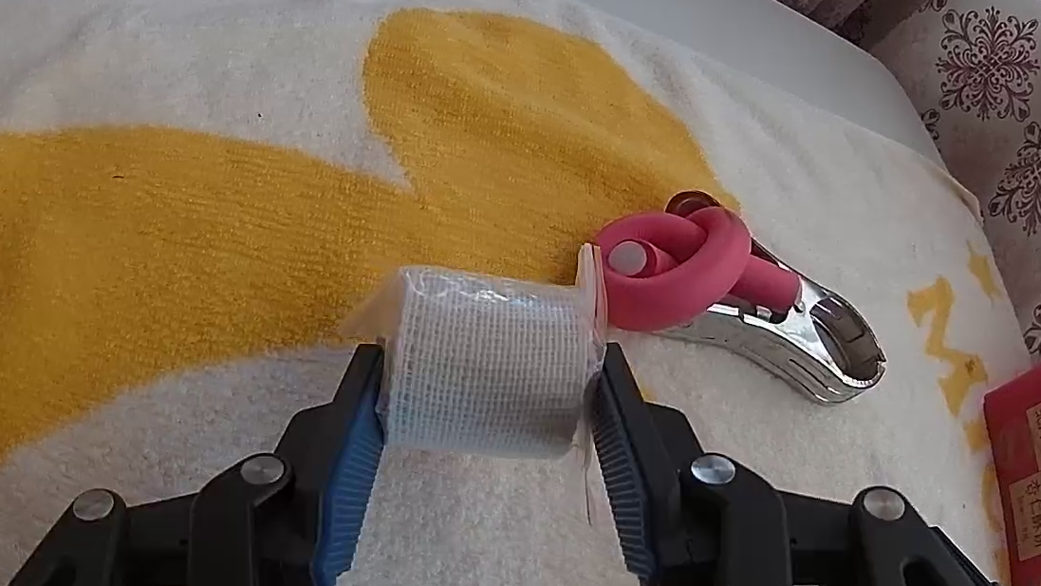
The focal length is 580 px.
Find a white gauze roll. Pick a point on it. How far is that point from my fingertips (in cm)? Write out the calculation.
Where the fingertips would meet: at (488, 359), depth ~ 13.1 cm
White gauze roll: at (492, 363), depth ~ 10.4 cm
Ahead = object depth - fingertip depth = 10.4 - 13.1 = -2.7 cm
Right of the fingertips ~ 0.1 cm
Down from the fingertips ~ -0.6 cm
Distance = sqrt(ahead**2 + right**2 + down**2) = sqrt((-2.7)**2 + 0.1**2 + (-0.6)**2) = 2.8 cm
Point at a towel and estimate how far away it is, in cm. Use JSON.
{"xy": [71, 166], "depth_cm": 13.7}
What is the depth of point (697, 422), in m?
0.168
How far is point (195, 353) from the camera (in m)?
0.126
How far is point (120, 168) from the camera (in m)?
0.143
